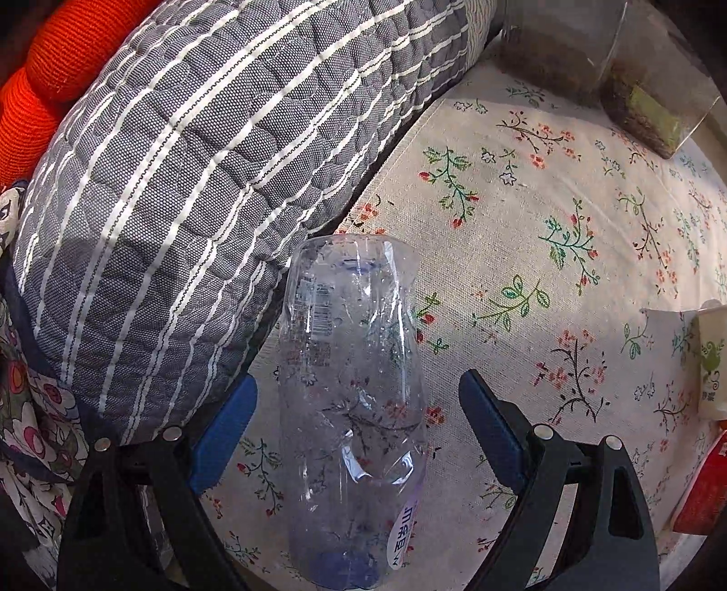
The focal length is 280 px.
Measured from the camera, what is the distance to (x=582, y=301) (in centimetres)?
11.4

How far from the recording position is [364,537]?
11.6 centimetres

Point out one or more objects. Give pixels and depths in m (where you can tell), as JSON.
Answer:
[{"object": "clear plastic bottle", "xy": [352, 387]}, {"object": "striped cushion", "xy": [191, 182], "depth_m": 0.074}, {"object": "flowered tablecloth", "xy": [523, 255], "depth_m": 0.125}]

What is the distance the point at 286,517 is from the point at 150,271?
0.496ft

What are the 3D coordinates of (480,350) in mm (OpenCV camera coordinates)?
(58, 23, 123)

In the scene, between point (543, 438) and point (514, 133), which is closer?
point (543, 438)

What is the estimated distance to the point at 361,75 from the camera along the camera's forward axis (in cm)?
9.3

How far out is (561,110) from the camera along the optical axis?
131 millimetres

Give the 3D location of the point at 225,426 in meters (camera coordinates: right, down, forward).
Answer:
(-0.044, 0.042, 0.079)

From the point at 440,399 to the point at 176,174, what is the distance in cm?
14.1

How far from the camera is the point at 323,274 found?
0.439ft

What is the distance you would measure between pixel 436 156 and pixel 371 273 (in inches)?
3.24

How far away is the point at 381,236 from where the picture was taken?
139 millimetres

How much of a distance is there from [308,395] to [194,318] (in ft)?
0.219

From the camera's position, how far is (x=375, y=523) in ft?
0.383

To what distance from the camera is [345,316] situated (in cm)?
13.4

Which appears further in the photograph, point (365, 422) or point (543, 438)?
point (365, 422)
